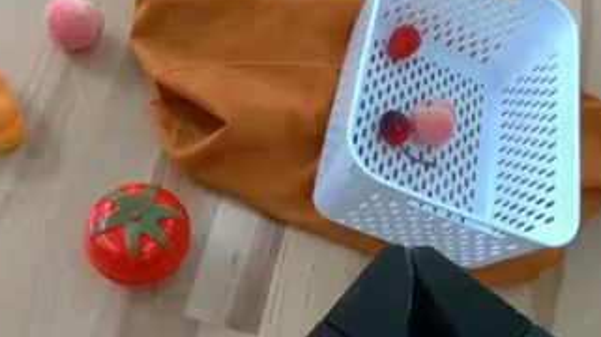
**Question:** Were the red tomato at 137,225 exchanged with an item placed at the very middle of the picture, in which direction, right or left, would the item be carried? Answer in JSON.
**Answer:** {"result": "left"}

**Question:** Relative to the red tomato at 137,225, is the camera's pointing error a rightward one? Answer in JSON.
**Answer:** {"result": "yes"}

